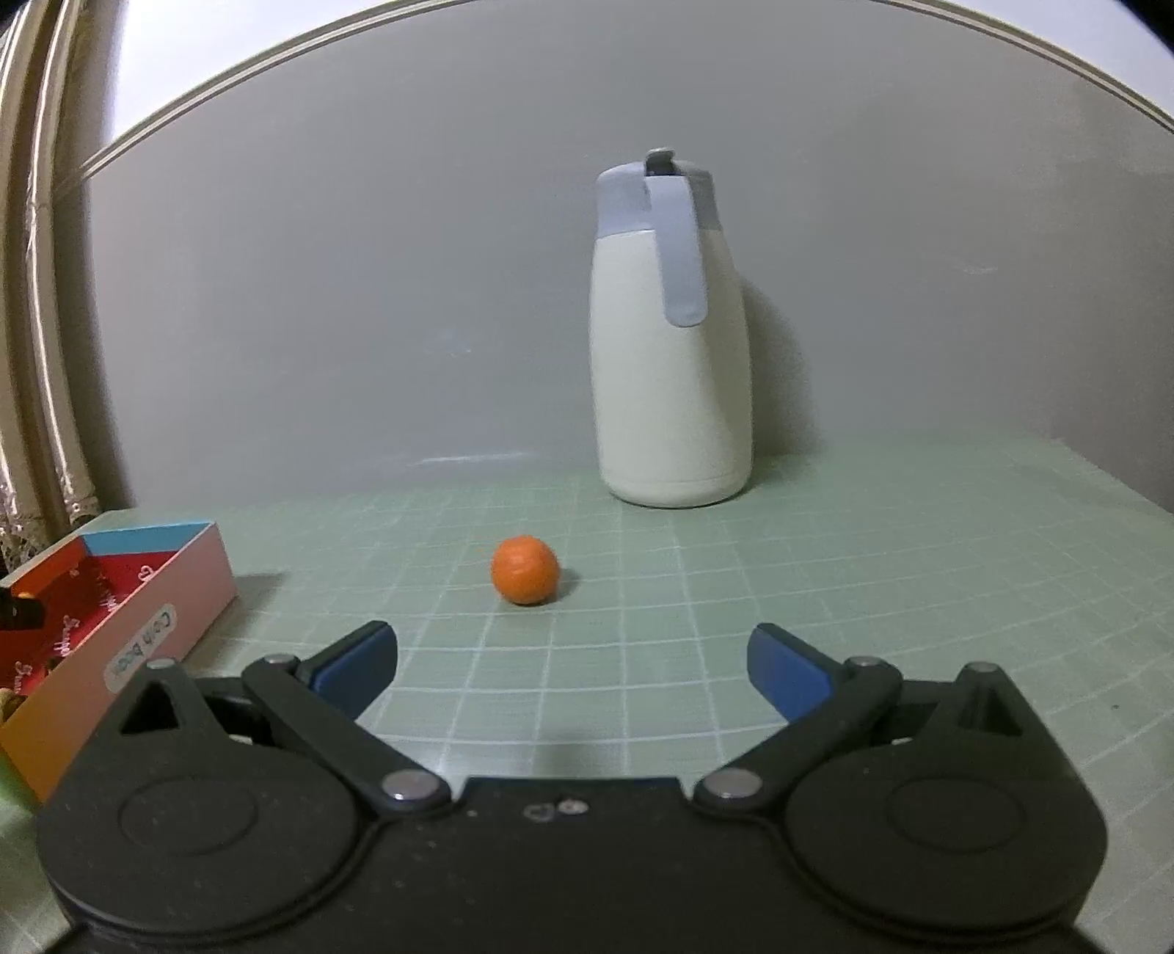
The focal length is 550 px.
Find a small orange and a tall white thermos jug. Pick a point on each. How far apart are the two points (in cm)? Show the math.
Small orange: pixel (523, 568), depth ≈ 30.5 cm
Tall white thermos jug: pixel (670, 349), depth ≈ 37.6 cm
Gap in the image plane ≈ 17.5 cm
Depth gap = 37.6 − 30.5 = 7.1 cm
Distance = √(gap in the image plane² + depth gap²) = √(17.5² + 7.1²) = 18.9 cm
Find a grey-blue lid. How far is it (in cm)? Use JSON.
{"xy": [625, 207], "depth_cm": 36.1}
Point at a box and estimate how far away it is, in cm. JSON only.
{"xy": [108, 584], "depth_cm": 33.8}
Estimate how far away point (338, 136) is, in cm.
46.1
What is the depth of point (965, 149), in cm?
39.1
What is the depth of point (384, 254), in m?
0.505
